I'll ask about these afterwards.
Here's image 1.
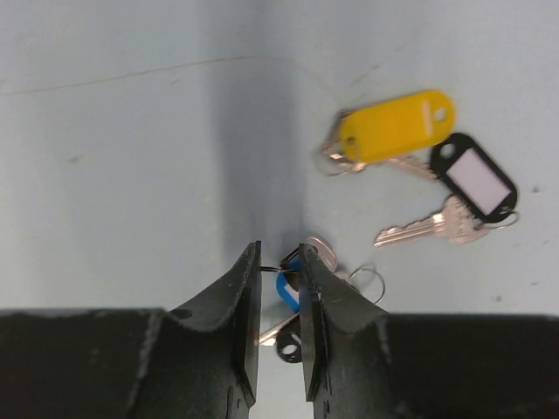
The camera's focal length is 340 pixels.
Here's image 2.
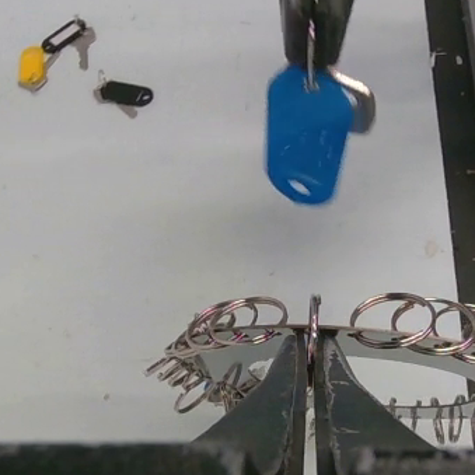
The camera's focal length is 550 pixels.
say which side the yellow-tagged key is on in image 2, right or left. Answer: Left.
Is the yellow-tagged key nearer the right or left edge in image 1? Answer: Right.
